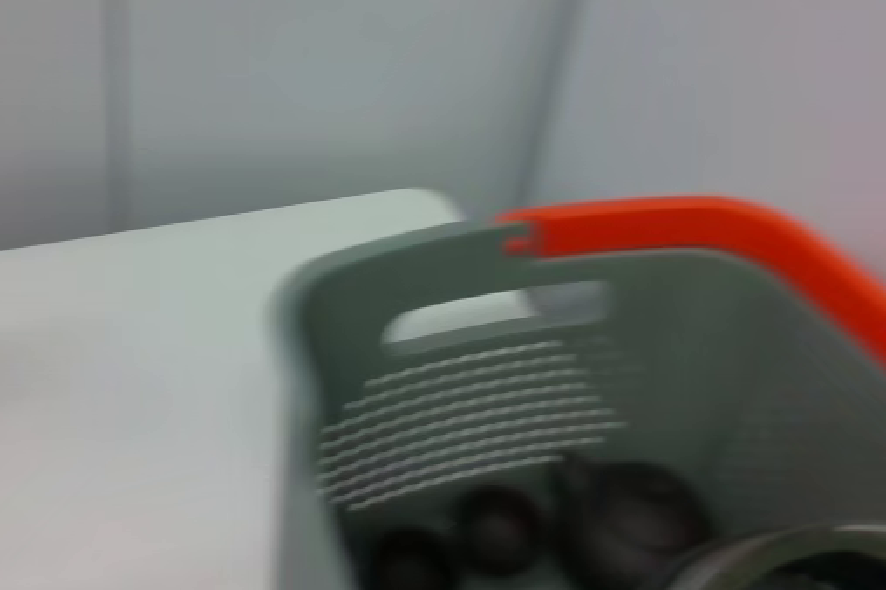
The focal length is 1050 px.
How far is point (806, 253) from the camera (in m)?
0.48
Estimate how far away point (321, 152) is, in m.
0.81
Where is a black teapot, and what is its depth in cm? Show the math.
Pixel: (628, 519)
Opposite edges: (558, 554), (672, 471)
Size in the image = √((672 − 558)² + (554 − 471)²) = 141 px
Physical size ≈ 7.5 cm
Distance = focal length × physical size ÷ size in the image = 1050 × 7.5 ÷ 141 = 55.9 cm
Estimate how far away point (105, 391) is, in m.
0.62
